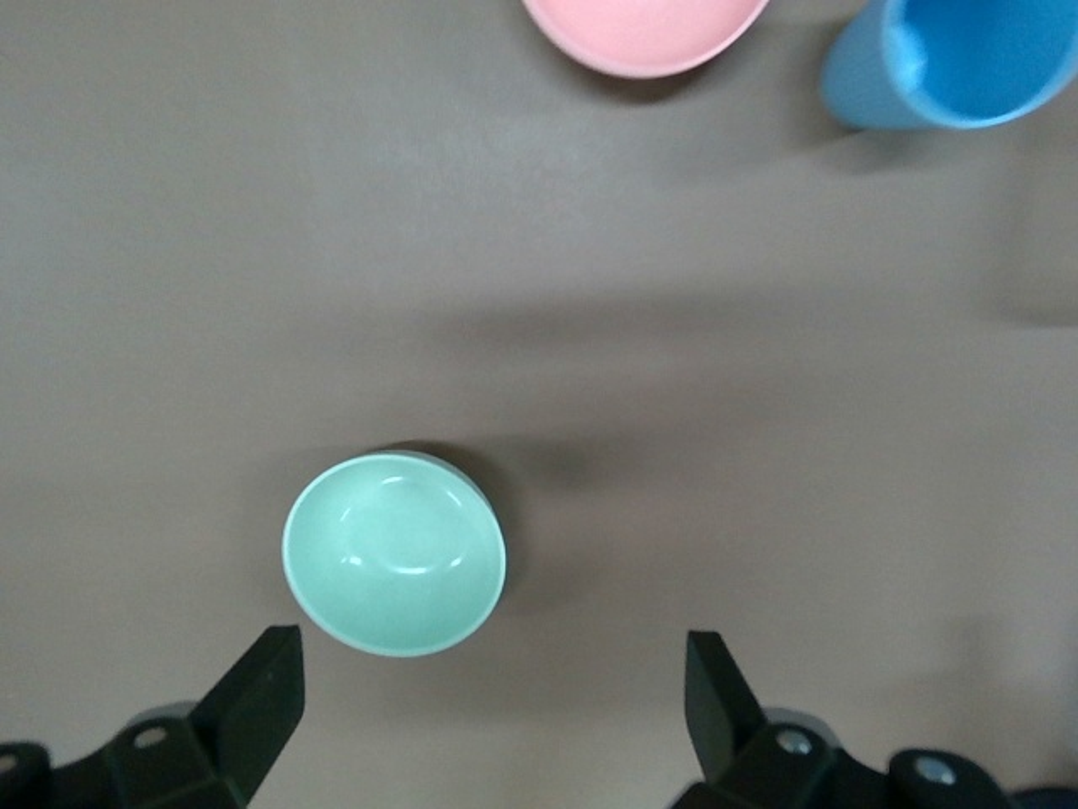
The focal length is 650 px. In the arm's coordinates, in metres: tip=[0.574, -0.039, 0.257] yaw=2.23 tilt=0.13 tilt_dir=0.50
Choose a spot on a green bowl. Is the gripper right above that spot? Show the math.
Green bowl: pixel (394, 546)
Going straight down, the gripper lands at: (530, 399)
Offset right in the image: about -0.093 m
Offset up in the image: about -0.100 m
Image right, in the arm's axes = (cos(yaw), sin(yaw)) = (cos(2.23), sin(2.23)) = (-0.612, 0.790)
Image up, in the arm's axes = (-sin(yaw), cos(yaw)) = (-0.790, -0.612)
Move = offset right * image right + offset up * image up = -0.093 * (-0.612, 0.790) + (-0.100) * (-0.790, -0.612) = (0.136, -0.012) m
Target = tip + move = (0.574, -0.039) + (0.136, -0.012) = (0.710, -0.051) m
Length of the move = sqrt(0.136^2 + (-0.012)^2) = 0.137 m
Lined up (within 0.02 m)? 0.137 >= 0.02, so no
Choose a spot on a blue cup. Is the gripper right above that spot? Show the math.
Blue cup: pixel (915, 63)
Going straight down, the gripper lands at: (530, 399)
Offset right in the image: about 0.218 m
Offset up in the image: about 0.193 m
Image right, in the arm's axes = (cos(yaw), sin(yaw)) = (cos(2.23), sin(2.23)) = (-0.612, 0.790)
Image up, in the arm's axes = (-sin(yaw), cos(yaw)) = (-0.790, -0.612)
Move = offset right * image right + offset up * image up = 0.218 * (-0.612, 0.790) + 0.193 * (-0.790, -0.612) = (-0.286, 0.054) m
Target = tip + move = (0.574, -0.039) + (-0.286, 0.054) = (0.288, 0.015) m
Length of the move = sqrt((-0.286)^2 + 0.054^2) = 0.291 m
Lined up (within 0.02 m)? 0.291 >= 0.02, so no
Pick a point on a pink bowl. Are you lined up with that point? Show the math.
Pink bowl: pixel (624, 37)
Going straight down, the gripper lands at: (530, 399)
Offset right in the image: about 0.055 m
Offset up in the image: about 0.204 m
Image right, in the arm's axes = (cos(yaw), sin(yaw)) = (cos(2.23), sin(2.23)) = (-0.612, 0.790)
Image up, in the arm's axes = (-sin(yaw), cos(yaw)) = (-0.790, -0.612)
Move = offset right * image right + offset up * image up = 0.055 * (-0.612, 0.790) + 0.204 * (-0.790, -0.612) = (-0.195, -0.081) m
Target = tip + move = (0.574, -0.039) + (-0.195, -0.081) = (0.379, -0.120) m
Length of the move = sqrt((-0.195)^2 + (-0.081)^2) = 0.211 m
Lined up (within 0.02 m)? 0.211 >= 0.02, so no
